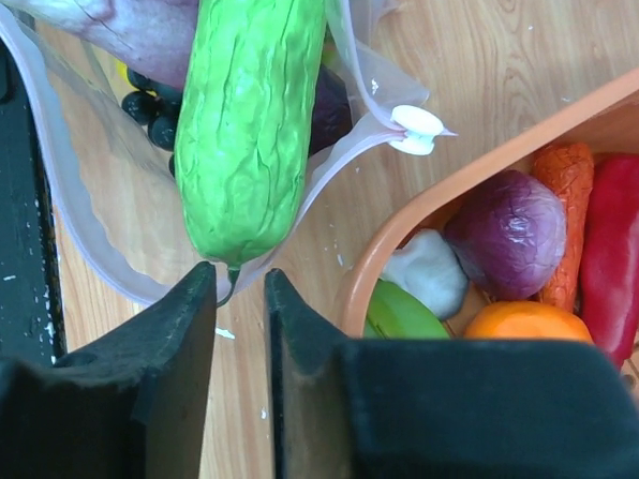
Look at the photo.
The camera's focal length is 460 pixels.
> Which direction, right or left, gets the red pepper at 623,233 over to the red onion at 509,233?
Left.
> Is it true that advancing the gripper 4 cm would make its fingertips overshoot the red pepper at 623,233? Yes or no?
No.
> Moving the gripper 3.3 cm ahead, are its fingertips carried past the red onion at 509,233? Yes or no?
No.
